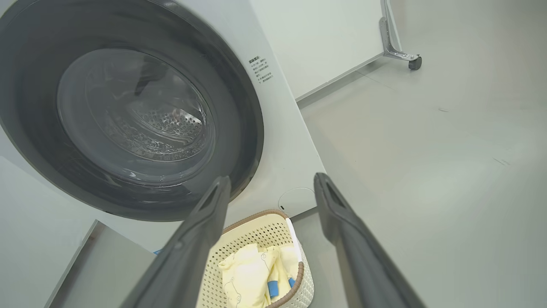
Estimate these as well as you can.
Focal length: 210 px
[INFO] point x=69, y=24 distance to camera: 11.1 inches
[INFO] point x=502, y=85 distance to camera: 25.7 inches
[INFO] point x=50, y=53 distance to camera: 12.0 inches
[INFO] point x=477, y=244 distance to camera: 16.1 inches
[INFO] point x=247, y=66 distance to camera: 14.8 inches
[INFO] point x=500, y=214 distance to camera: 16.8 inches
